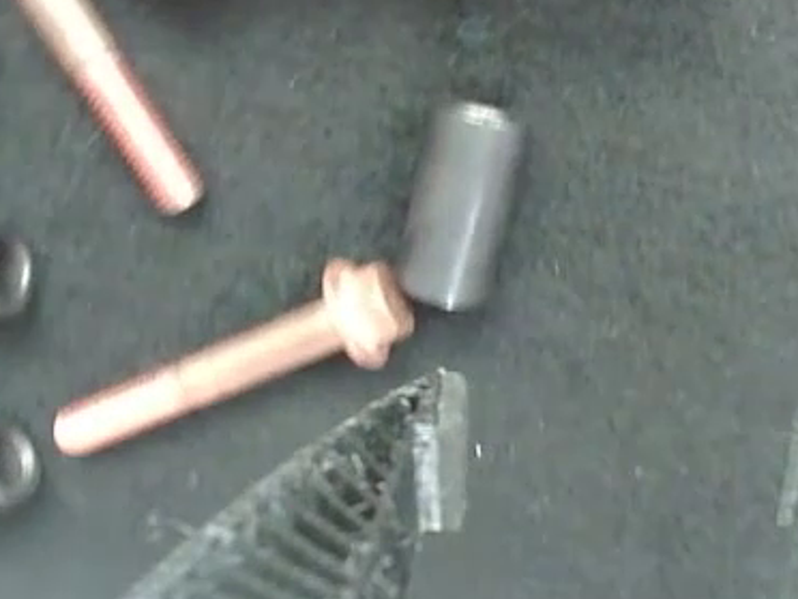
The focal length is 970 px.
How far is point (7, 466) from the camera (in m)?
0.196
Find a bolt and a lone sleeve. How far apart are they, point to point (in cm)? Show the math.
Bolt: pixel (224, 366), depth ~ 18.5 cm
Lone sleeve: pixel (460, 205), depth ~ 17.6 cm
Offset in the image plane ~ 5.4 cm
Depth offset = 18.5 - 17.6 = 0.9 cm
Distance = sqrt(offset in the image plane**2 + depth offset**2) = sqrt(5.4**2 + 0.9**2) = 5.5 cm
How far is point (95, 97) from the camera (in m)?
0.168
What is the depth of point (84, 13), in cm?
16.4
